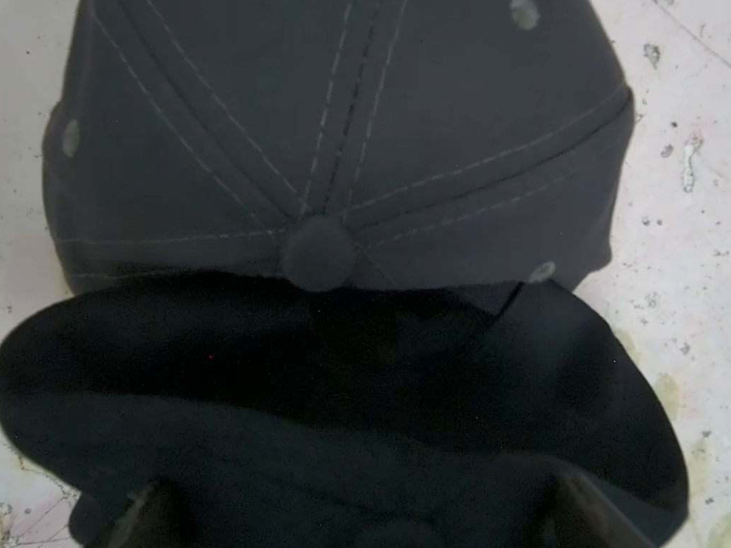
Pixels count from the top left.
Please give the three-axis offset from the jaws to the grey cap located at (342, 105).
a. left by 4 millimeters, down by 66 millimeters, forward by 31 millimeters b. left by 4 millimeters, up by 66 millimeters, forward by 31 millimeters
b.
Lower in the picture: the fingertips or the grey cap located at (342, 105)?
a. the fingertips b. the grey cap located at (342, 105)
a.
